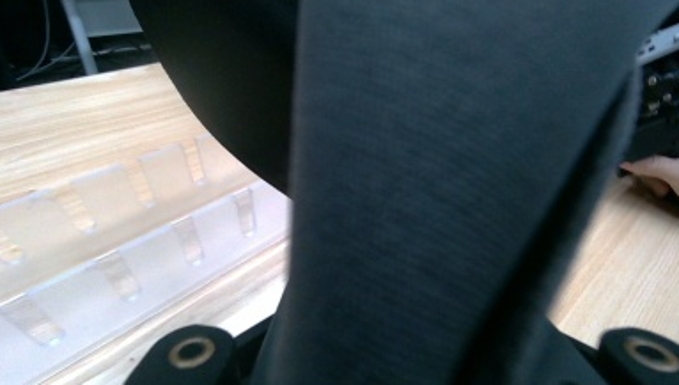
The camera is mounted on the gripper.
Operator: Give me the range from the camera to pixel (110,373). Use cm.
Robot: About 22.4 cm.
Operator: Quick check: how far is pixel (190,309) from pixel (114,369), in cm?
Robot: Best guess: 5.5 cm.
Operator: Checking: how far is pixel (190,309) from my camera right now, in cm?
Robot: Close to 26.5 cm.
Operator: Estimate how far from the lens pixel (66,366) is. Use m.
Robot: That's 0.222 m.
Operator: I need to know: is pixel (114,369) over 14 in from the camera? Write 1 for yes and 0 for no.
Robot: 0
